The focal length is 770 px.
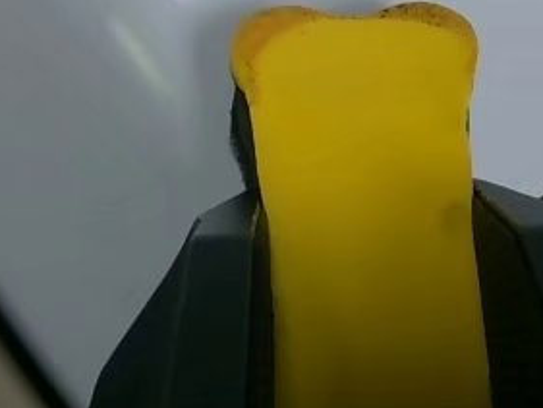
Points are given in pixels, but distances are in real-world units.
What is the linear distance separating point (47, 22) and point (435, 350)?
2.71 inches

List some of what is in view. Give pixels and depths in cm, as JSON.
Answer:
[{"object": "yellow eraser", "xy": [370, 285], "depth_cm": 8.8}]

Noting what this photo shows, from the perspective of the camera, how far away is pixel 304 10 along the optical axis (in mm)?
96

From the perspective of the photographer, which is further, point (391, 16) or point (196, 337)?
point (391, 16)

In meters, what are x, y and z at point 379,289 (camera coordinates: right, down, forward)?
(0.012, 0.010, 0.088)

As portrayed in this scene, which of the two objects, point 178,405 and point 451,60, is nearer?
point 178,405

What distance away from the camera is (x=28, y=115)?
106 mm

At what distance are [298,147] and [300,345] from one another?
2.3 centimetres

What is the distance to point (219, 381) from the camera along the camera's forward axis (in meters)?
0.066

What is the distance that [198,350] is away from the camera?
6.8cm

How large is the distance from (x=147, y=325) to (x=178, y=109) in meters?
0.046

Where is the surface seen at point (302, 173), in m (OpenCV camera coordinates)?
(0.004, -0.004, 0.090)

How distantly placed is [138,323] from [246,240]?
14mm

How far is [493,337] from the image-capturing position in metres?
0.085

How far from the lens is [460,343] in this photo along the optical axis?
0.288ft

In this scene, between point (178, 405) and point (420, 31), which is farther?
point (420, 31)

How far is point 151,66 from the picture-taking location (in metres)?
0.110

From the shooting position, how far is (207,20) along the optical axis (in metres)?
0.112
